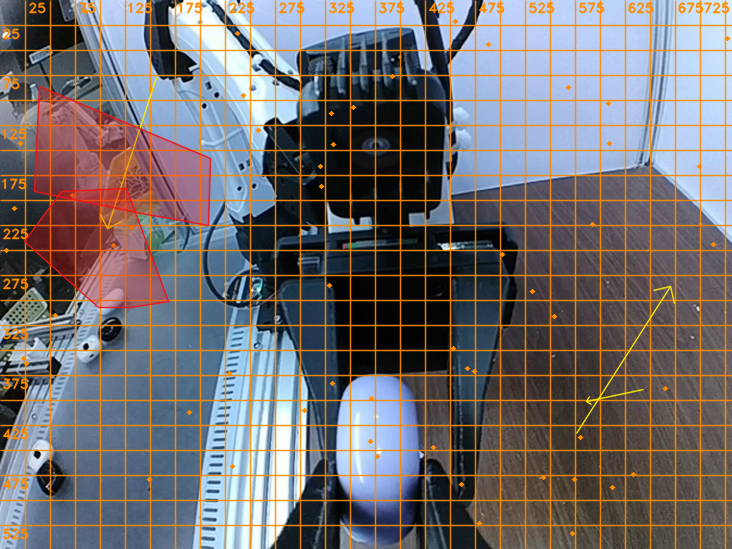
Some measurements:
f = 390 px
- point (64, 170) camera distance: 102.7 centimetres
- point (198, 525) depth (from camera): 32.7 centimetres
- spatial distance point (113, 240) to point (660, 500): 114.8 centimetres
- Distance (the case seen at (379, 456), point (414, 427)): 1.4 centimetres
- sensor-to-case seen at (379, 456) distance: 8.0 centimetres
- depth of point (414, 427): 9.0 centimetres
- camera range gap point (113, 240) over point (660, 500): 58.6 centimetres
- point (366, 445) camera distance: 8.3 centimetres
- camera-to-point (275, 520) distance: 32.7 centimetres
